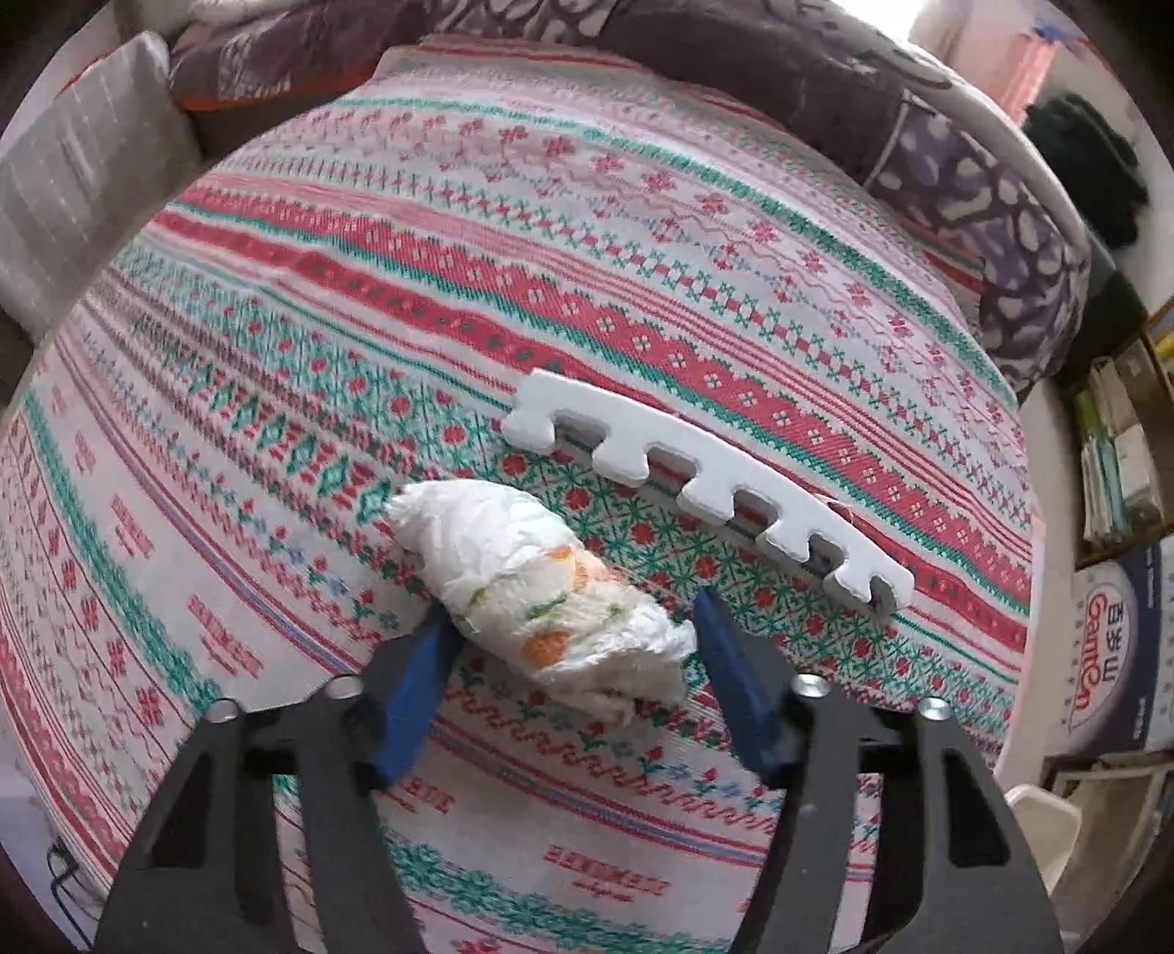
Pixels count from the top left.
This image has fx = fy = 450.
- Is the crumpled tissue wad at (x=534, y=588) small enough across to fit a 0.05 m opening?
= Yes
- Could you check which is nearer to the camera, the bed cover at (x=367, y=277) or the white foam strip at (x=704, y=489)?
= white foam strip
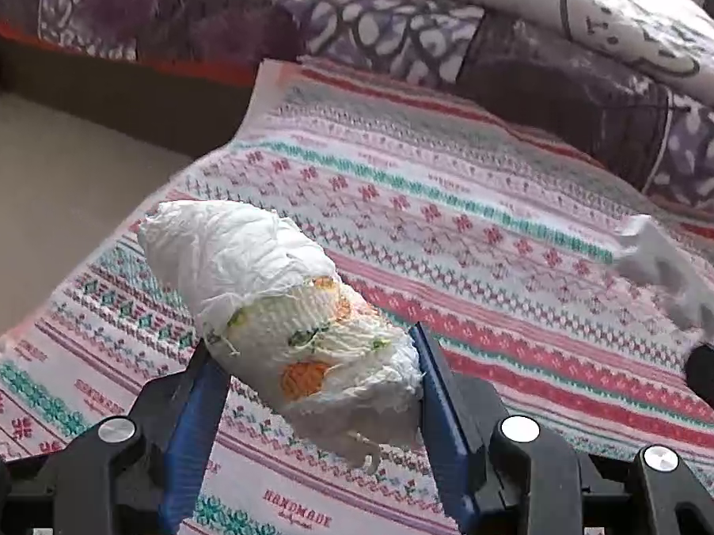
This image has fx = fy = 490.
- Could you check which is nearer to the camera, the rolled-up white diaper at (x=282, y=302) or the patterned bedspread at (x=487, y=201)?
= rolled-up white diaper
